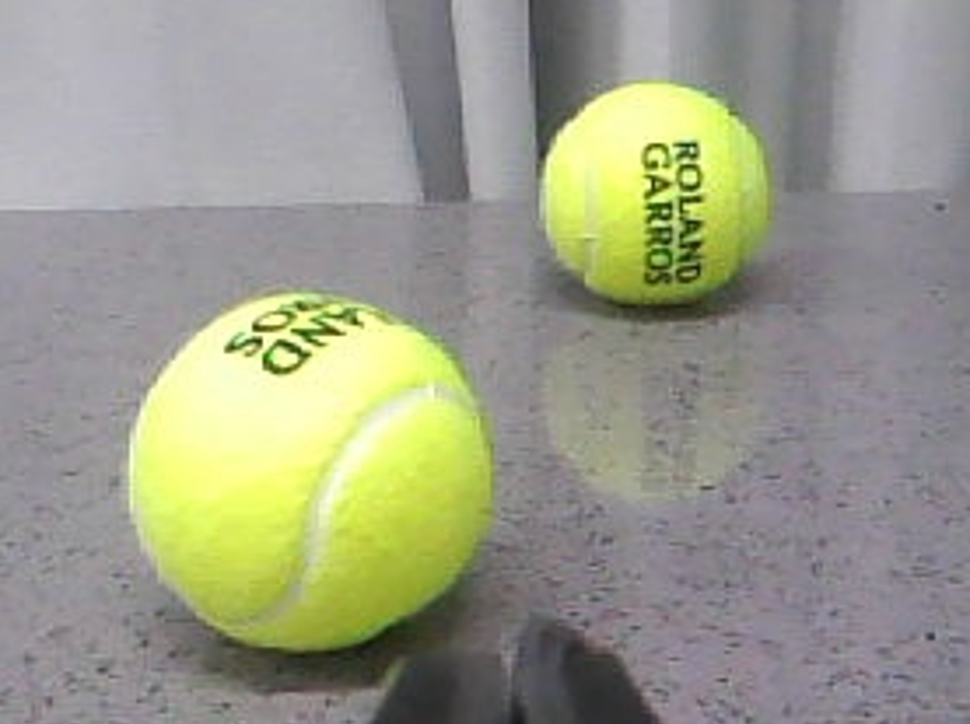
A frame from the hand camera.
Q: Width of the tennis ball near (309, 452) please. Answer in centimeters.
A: Around 6.6 centimeters across.
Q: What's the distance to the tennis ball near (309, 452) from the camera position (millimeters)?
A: That's 301 millimeters.
